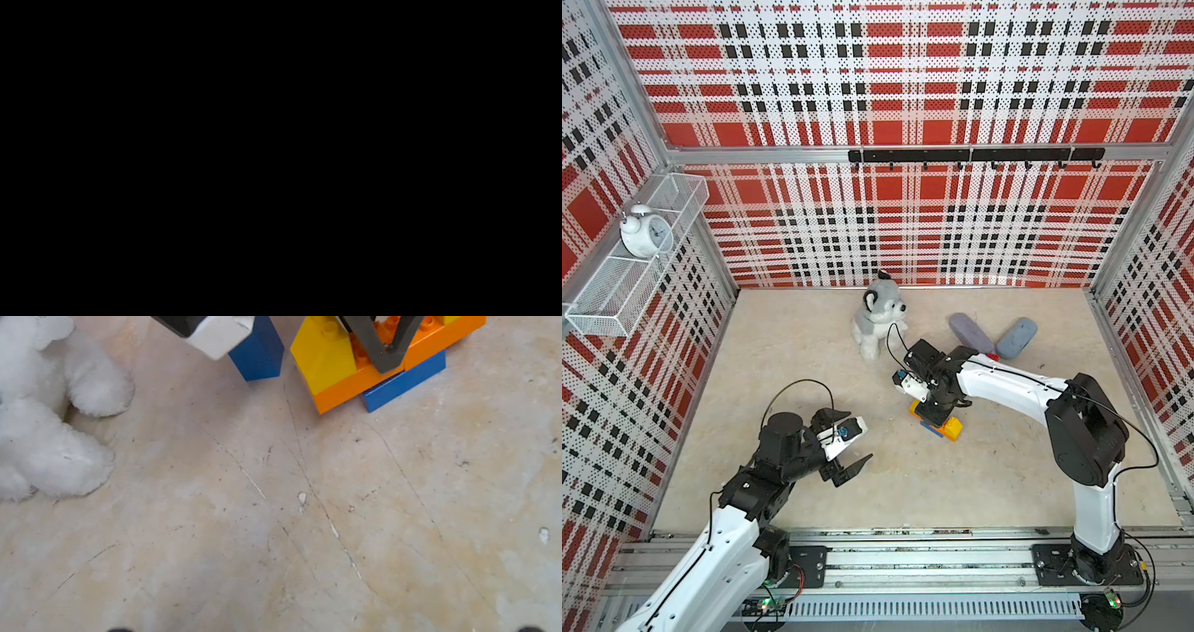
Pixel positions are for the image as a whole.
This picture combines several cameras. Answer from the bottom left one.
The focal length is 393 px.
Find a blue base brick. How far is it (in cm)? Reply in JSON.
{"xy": [405, 379], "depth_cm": 27.3}
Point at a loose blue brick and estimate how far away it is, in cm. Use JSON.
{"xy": [256, 347], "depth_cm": 30.6}
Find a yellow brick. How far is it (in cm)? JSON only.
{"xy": [321, 347], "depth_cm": 23.9}
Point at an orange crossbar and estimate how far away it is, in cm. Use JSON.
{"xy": [359, 376], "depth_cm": 25.1}
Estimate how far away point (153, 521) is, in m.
0.288
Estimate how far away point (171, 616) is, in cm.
24.6
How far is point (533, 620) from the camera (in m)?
0.190
